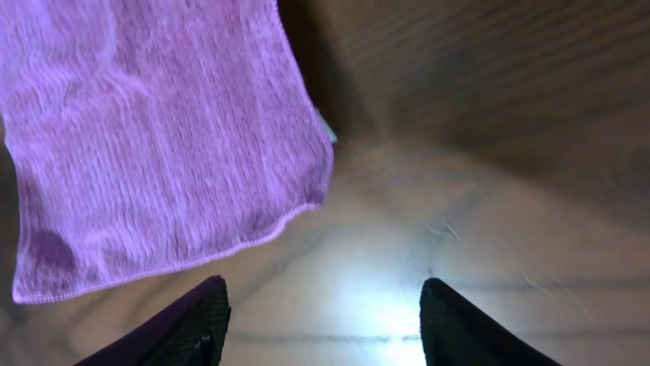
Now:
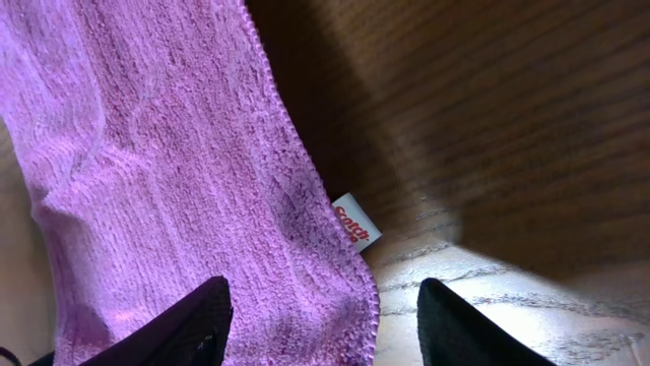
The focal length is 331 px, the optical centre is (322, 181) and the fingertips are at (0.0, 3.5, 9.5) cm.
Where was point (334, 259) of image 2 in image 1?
[306, 136]
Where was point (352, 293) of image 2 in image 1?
[315, 159]
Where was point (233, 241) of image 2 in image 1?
[218, 152]
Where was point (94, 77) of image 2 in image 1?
[111, 12]
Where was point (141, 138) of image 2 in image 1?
[149, 65]
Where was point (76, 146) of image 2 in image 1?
[73, 76]
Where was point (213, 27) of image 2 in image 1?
out of view
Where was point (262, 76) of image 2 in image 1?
[270, 8]
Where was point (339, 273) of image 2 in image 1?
[307, 146]
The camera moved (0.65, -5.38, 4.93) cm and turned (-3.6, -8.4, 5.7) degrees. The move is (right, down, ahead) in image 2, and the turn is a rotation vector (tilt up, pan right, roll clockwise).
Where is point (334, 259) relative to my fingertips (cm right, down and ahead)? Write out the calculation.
Same point in image 1: (306, 136)
Lens distortion: small
With the camera's turn undone = (306, 136) rotated by (3.6, 8.4, -5.7) degrees = (349, 114)
Shift in y = 114 - 259 = -145 px
Pixels from centre = 114 - 181 = -67 px
Depth = (focal length * move down - pixels from centre * move ahead) / shift = (331 * (-5.38) - (-67) * 4.93) / (-145) = (-1780.78 - (-330.31)) / (-145) = -1450.47 / (-145) = 10.0 cm
Right of the camera = (x - centre x) * depth / focal length = (334 - 322) * 10.0 / 331 = 0.4 cm
Down from the camera = (y - centre y) * depth / focal length = (259 - 181) * 10.0 / 331 = 2.4 cm
Offset = (right, down, depth) - fingertips = (0.4, 2.4, 10.0) - (0.0, 3.5, 9.5) = (0.4, -1.1, 0.5) cm
Would the fingertips close on that exact spot? maybe
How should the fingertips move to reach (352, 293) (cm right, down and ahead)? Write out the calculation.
Same point in image 1: (315, 159)
Lens distortion: small
With the camera's turn undone = (315, 159) rotated by (3.6, 8.4, -5.7) degrees = (361, 136)
Shift in y = 136 - 293 = -157 px
Pixels from centre = 136 - 181 = -45 px
Depth = (focal length * move down - pixels from centre * move ahead) / shift = (331 * (-5.38) - (-45) * 4.93) / (-157) = (-1780.78 - (-221.85)) / (-157) = -1558.93 / (-157) = 9.9 cm
Right of the camera = (x - centre x) * depth / focal length = (352 - 322) * 9.9 / 331 = 0.9 cm
Down from the camera = (y - centre y) * depth / focal length = (293 - 181) * 9.9 / 331 = 3.3 cm
Offset = (right, down, depth) - fingertips = (0.9, 3.3, 9.9) - (0.0, 3.5, 9.5) = (0.9, -0.2, 0.4) cm
Would the fingertips close on that exact spot? yes
